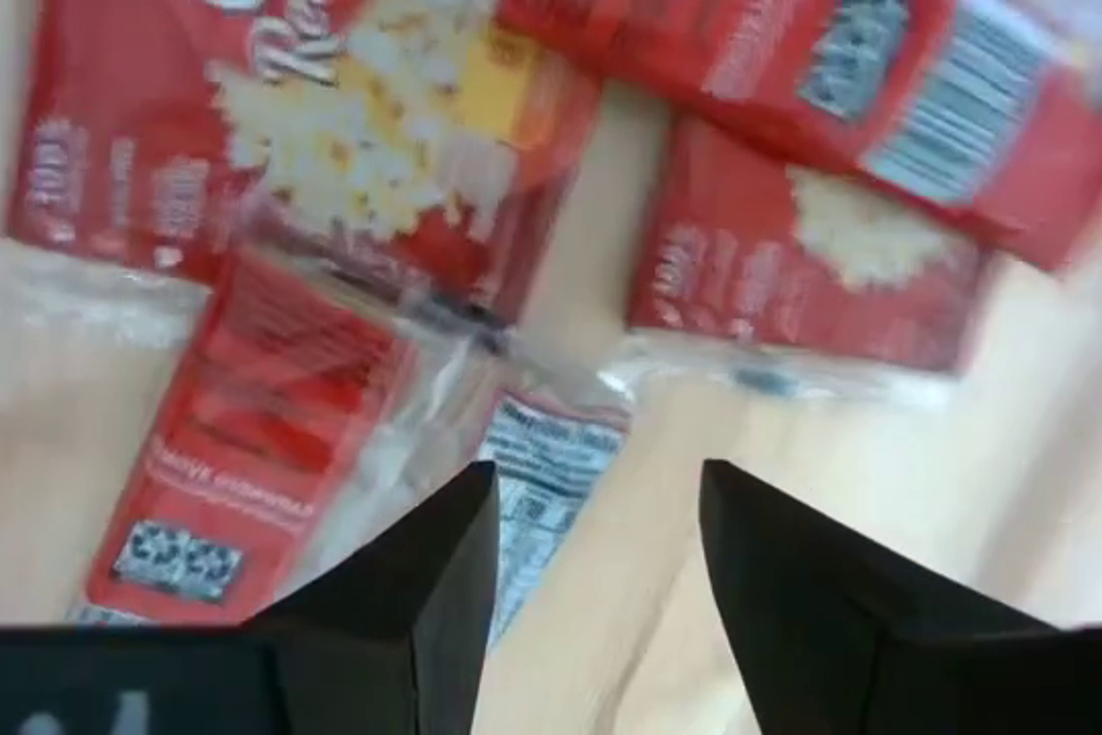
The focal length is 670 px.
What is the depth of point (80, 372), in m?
0.144
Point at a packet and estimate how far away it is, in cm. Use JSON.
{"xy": [809, 292], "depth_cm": 16.4}
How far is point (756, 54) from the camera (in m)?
0.134
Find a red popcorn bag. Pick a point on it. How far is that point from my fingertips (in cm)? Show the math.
Where the fingertips would meet: pixel (608, 485), depth ~ 10.9 cm
Red popcorn bag: pixel (366, 125), depth ~ 13.1 cm
Forward = object depth - fingertip depth = 13.1 - 10.9 = 2.2 cm
Right of the fingertips ~ -4.6 cm
Down from the fingertips ~ -6.7 cm
Distance = sqrt(forward**2 + right**2 + down**2) = sqrt(2.2**2 + (-4.6)**2 + (-6.7)**2) = 8.4 cm
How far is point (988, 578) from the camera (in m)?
0.234
